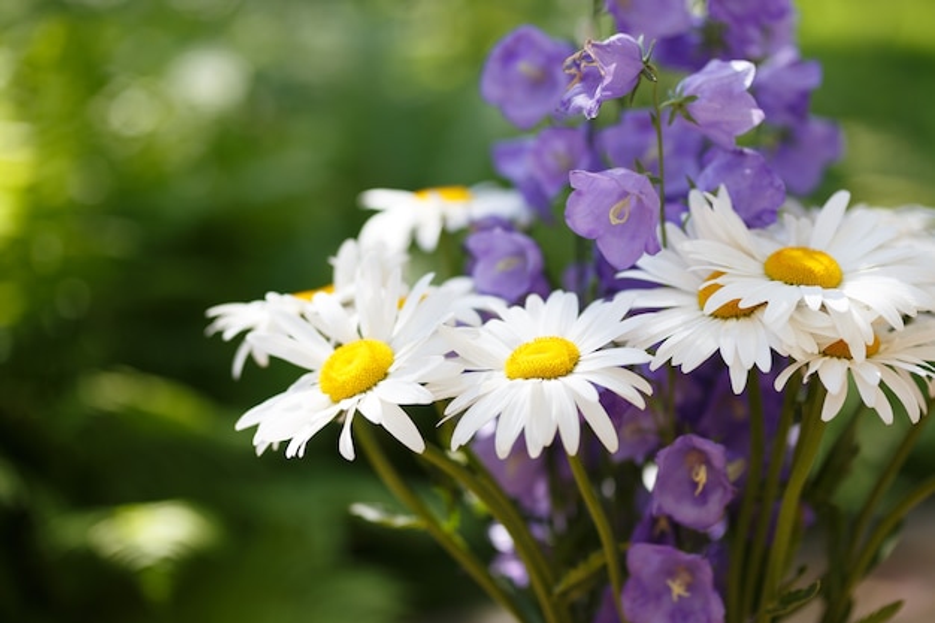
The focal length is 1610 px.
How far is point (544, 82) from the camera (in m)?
0.497
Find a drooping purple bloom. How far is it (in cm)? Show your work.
Pixel: (544, 163)
Opposite edges: (504, 177), (589, 147)
Size in the image = sqrt((589 - 504)^2 + (177 - 147)^2) = 90 px
True size: about 2.7 cm
Depth = focal length * true size / size in the image = 1610 * 2.7 / 90 = 48.3 cm
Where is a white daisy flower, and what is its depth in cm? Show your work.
Pixel: (354, 363)
Opposite edges: (254, 438), (448, 295)
Size in the image = sqrt((448 - 254)^2 + (438 - 295)^2) = 241 px
True size: about 6.3 cm
Depth = focal length * true size / size in the image = 1610 * 6.3 / 241 = 42.1 cm
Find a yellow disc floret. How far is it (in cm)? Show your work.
Pixel: (804, 268)
Opposite edges: (766, 262), (843, 274)
Size in the image = sqrt((843 - 766)^2 + (274 - 262)^2) = 78 px
True size: about 2.0 cm
Depth = focal length * true size / size in the image = 1610 * 2.0 / 78 = 41.3 cm
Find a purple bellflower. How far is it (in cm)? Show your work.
Pixel: (614, 214)
Opposite edges: (577, 171), (650, 253)
Size in the image = sqrt((650 - 577)^2 + (253 - 171)^2) = 110 px
True size: about 2.9 cm
Depth = focal length * true size / size in the image = 1610 * 2.9 / 110 = 42.4 cm
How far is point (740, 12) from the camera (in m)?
0.467
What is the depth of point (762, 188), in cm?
44.0
